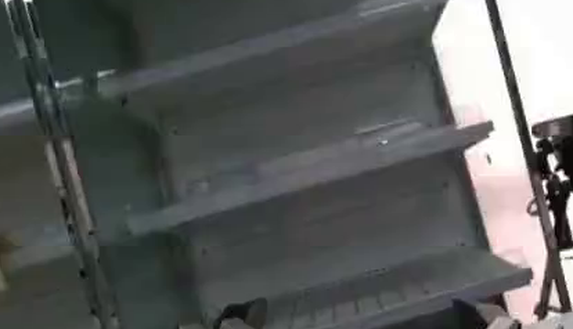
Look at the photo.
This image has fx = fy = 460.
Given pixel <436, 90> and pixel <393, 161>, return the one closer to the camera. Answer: pixel <393, 161>
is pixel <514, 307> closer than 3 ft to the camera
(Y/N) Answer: N
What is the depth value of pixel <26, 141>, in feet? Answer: 4.4
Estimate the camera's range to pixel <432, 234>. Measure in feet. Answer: 4.5
